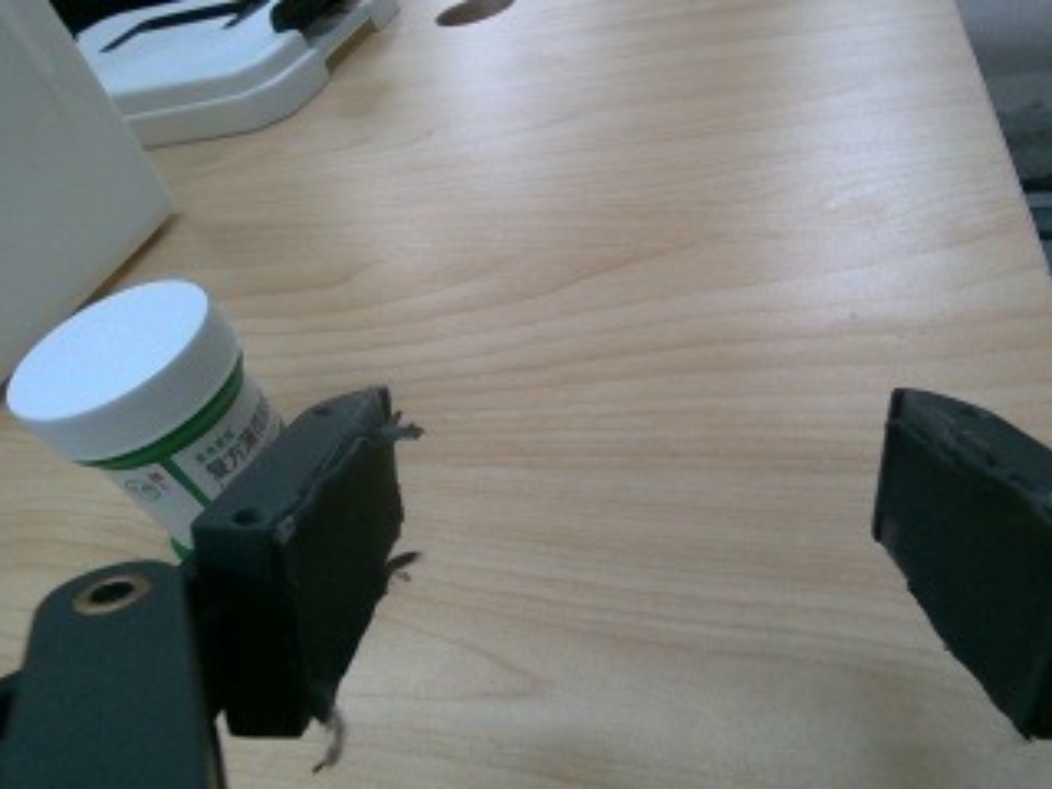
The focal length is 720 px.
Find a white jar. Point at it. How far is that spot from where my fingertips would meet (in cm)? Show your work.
Where the fingertips would meet: at (637, 435), depth ≈ 11.2 cm
White jar: at (133, 392), depth ≈ 12.6 cm
Ahead = object depth - fingertip depth = 12.6 - 11.2 = 1.4 cm
Right of the fingertips ≈ -8.8 cm
Down from the fingertips ≈ -0.7 cm
Total distance = √(ahead² + right² + down²) = √(1.4² + (-8.8)² + (-0.7)²) = 8.9 cm
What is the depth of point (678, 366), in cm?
17.5
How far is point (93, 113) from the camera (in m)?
0.255
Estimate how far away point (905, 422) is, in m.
0.089
